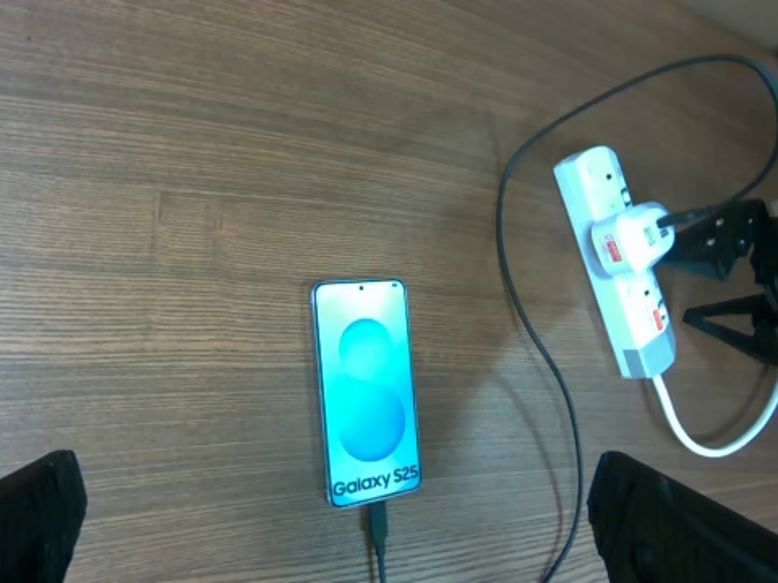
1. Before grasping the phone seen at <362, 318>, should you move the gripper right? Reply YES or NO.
YES
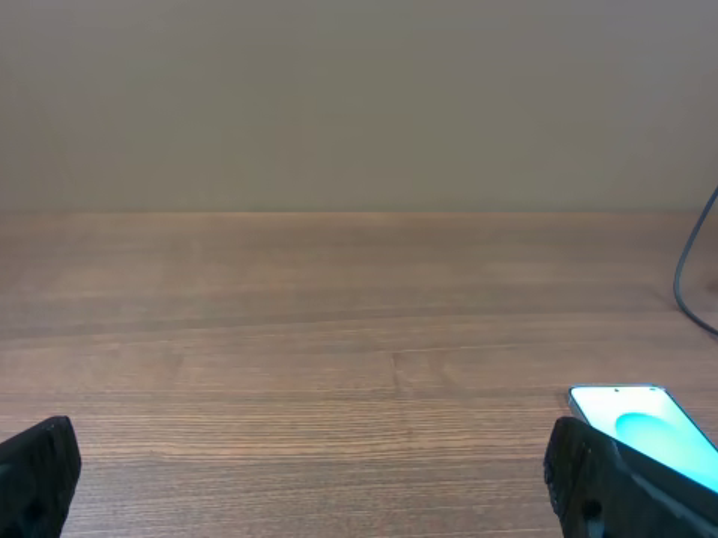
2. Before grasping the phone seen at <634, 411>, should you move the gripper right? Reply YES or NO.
YES
